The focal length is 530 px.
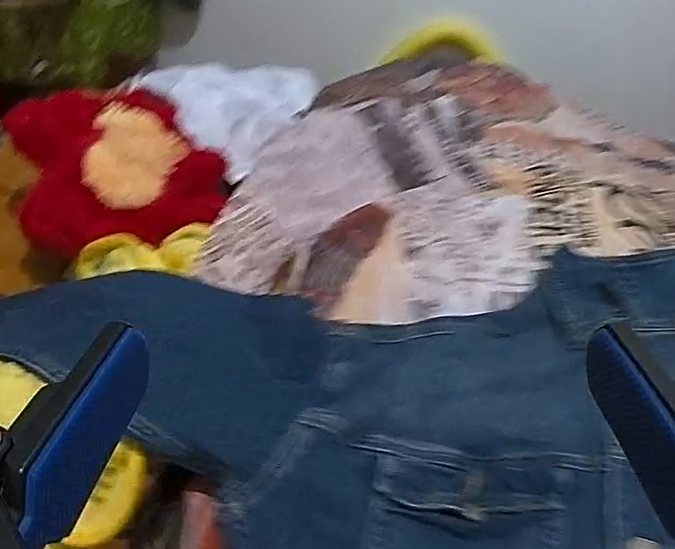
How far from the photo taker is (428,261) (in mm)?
534

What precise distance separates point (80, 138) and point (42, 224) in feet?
0.41

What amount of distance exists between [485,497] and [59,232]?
0.47 metres

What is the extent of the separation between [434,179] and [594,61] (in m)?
1.11

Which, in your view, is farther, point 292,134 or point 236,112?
point 236,112

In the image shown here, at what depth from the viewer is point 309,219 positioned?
59.3 centimetres

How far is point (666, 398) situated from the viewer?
3.24 inches

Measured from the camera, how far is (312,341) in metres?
0.45

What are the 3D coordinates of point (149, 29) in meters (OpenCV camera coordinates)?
(-0.659, -0.807, 1.577)

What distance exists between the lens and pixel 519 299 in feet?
1.52

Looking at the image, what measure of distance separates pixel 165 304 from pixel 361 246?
0.21 metres

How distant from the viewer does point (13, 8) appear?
1228 mm

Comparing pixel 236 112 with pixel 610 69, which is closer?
pixel 236 112

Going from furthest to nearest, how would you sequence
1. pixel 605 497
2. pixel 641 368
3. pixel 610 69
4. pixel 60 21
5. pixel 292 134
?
pixel 610 69 → pixel 60 21 → pixel 292 134 → pixel 605 497 → pixel 641 368

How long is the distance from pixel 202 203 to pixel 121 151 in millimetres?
122

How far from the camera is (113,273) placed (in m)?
0.46

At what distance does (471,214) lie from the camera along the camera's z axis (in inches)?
23.34

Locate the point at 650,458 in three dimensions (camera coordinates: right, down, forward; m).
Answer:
(0.057, 0.038, 0.083)

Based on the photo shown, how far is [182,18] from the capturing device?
1638mm

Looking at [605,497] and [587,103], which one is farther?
[587,103]

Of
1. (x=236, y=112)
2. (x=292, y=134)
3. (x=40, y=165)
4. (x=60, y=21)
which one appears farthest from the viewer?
(x=60, y=21)

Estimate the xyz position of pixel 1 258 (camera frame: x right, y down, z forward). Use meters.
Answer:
(-0.410, 0.000, 0.550)

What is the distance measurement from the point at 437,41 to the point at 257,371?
1.38 m
